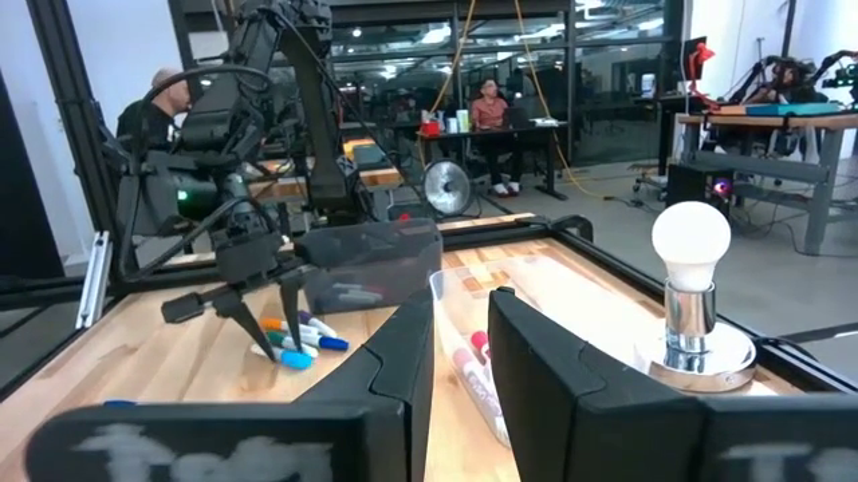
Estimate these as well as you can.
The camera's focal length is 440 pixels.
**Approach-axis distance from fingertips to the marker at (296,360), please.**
The approach-axis offset between the TCP and the marker at (296,360) is 0.285 m.

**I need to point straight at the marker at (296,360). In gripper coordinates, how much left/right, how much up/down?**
Aligning the claw with the marker at (296,360) in the tool frame takes 0.148 m to the left and 0.225 m down.

